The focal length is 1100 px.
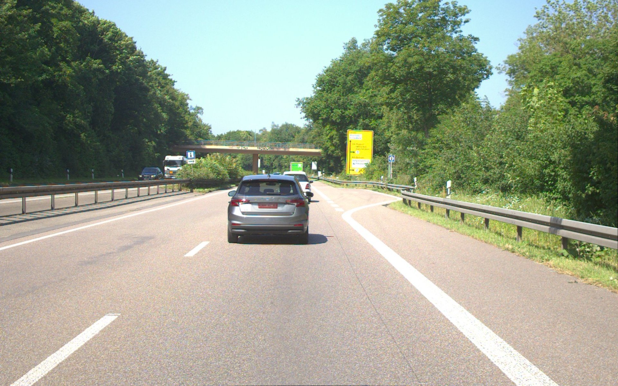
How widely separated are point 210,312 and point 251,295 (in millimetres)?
1836

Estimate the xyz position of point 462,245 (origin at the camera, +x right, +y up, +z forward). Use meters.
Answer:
(3.31, -1.20, 23.48)

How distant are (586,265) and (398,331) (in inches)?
294

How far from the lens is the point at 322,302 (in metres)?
13.1

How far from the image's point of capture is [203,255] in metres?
19.7

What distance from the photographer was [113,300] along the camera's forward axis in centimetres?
1309

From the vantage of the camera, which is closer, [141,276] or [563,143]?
[141,276]

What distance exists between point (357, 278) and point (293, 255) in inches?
165

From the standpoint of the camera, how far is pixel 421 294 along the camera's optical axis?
14.0 m

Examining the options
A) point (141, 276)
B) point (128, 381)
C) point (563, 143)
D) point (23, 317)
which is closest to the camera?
point (128, 381)

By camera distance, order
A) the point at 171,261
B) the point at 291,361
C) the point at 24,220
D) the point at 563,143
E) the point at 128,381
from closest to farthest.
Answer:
the point at 128,381, the point at 291,361, the point at 171,261, the point at 563,143, the point at 24,220

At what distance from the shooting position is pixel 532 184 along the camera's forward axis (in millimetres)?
31587

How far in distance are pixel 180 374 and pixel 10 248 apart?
1329 cm

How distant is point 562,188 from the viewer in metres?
27.4

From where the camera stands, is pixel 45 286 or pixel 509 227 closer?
pixel 45 286

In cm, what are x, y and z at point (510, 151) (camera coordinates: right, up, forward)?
(620, 113, 3367)

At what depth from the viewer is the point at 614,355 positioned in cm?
942

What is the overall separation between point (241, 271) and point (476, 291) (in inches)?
159

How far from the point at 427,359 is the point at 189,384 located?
219cm

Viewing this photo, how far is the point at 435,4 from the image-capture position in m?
69.6

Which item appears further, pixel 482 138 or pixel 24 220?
pixel 482 138

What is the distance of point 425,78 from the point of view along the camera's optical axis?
6905cm

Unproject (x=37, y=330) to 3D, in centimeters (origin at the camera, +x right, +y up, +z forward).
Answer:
(-255, -133, 1046)
